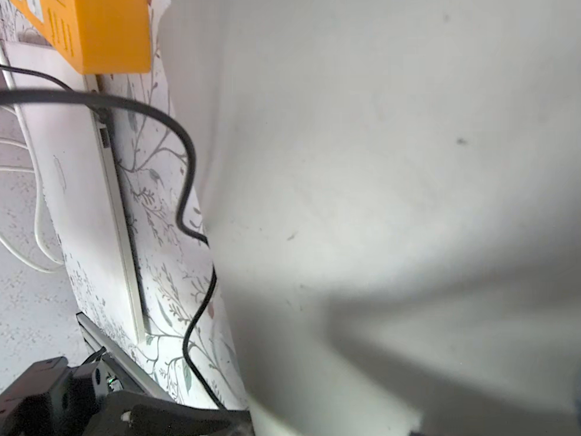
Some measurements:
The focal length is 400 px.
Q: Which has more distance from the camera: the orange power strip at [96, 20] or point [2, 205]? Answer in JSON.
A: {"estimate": "point [2, 205]"}
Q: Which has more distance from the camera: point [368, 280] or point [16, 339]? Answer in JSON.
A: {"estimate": "point [16, 339]"}
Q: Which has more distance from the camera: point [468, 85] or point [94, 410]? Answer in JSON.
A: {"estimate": "point [94, 410]"}
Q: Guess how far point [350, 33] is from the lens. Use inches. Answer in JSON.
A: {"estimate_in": 3}
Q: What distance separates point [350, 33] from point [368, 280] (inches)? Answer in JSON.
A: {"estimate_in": 2}
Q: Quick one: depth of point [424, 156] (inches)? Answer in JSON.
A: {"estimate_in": 3}
